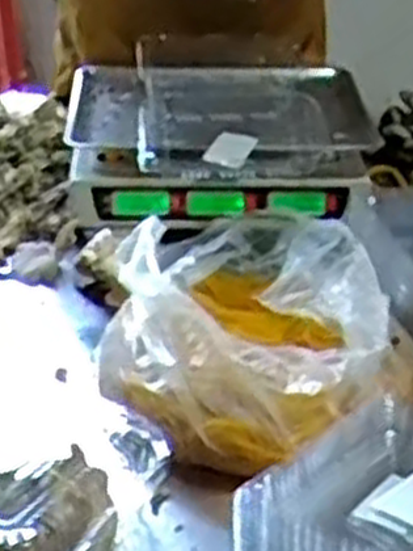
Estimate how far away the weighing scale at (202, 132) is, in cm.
122.5
